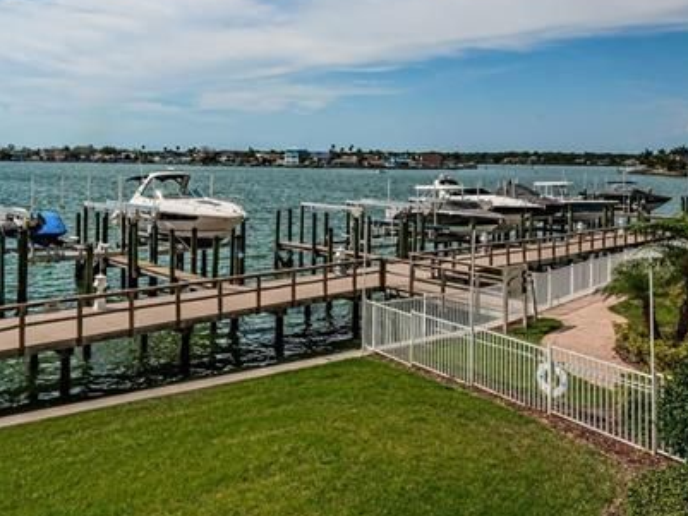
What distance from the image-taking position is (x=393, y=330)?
56.6ft

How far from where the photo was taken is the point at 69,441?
11.3 metres

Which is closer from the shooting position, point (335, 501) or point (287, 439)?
point (335, 501)

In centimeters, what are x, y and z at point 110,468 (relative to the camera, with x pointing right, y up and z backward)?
(-326, -290, -1018)

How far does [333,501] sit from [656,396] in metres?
5.27

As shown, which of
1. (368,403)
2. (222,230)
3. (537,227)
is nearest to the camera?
(368,403)

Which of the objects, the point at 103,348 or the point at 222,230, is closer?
the point at 103,348

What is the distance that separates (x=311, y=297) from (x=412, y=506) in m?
13.4

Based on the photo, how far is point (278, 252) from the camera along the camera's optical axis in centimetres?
3783

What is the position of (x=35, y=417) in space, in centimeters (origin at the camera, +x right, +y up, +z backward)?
(-550, -281, -1287)

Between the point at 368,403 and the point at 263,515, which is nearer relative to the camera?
the point at 263,515

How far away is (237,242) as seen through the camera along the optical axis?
1194 inches

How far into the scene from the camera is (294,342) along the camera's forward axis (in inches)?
985

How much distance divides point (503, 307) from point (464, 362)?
189 inches

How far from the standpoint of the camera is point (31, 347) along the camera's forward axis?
52.3ft

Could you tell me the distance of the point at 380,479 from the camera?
381 inches

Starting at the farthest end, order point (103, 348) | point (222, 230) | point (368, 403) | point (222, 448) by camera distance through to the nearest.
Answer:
point (222, 230) → point (103, 348) → point (368, 403) → point (222, 448)

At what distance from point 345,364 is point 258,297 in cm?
481

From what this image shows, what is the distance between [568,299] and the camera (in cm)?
2513

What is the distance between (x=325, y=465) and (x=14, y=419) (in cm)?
615

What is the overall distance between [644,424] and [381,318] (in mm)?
6937

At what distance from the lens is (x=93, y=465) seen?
10.3m

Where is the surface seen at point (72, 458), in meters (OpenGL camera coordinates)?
(-3.93, -2.87, -10.52)
